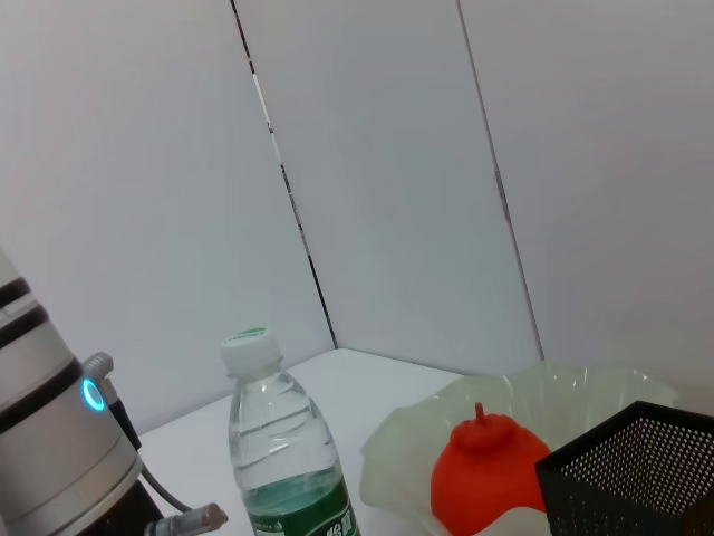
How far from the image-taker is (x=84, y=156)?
2.630ft

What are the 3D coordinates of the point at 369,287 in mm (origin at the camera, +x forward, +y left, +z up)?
(838, -7, -23)

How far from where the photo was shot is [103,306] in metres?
0.820

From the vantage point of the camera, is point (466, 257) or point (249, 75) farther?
point (249, 75)

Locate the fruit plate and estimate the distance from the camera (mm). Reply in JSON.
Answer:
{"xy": [407, 441], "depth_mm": 506}

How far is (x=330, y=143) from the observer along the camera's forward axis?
2.615ft

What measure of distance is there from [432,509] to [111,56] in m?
0.650

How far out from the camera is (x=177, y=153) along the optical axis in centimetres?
85.2

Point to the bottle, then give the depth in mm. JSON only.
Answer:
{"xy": [286, 453], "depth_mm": 378}

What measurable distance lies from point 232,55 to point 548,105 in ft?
1.649

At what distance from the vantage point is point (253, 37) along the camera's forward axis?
86.1 centimetres

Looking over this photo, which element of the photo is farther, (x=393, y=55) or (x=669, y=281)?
(x=393, y=55)

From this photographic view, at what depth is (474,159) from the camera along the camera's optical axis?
1.976 feet

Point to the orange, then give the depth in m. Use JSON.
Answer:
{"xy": [486, 469], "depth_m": 0.418}

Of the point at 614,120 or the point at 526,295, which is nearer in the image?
the point at 614,120

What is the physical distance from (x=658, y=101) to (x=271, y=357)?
296mm

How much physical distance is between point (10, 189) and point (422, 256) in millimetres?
468

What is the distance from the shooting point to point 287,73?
0.823 metres

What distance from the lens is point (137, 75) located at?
82.5 cm

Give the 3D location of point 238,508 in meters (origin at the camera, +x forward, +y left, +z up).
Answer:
(0.577, 0.107, -0.203)
